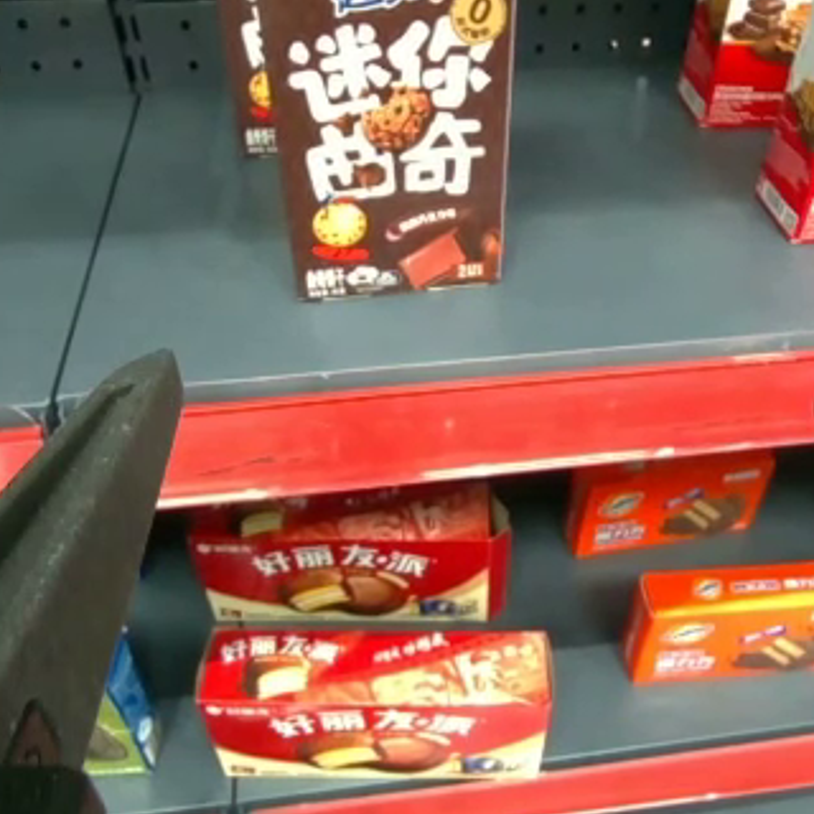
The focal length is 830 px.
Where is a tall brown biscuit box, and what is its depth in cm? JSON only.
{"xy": [385, 16], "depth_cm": 28.7}
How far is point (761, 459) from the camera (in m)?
0.73
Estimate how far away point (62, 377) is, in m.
0.33
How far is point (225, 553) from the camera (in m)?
0.63
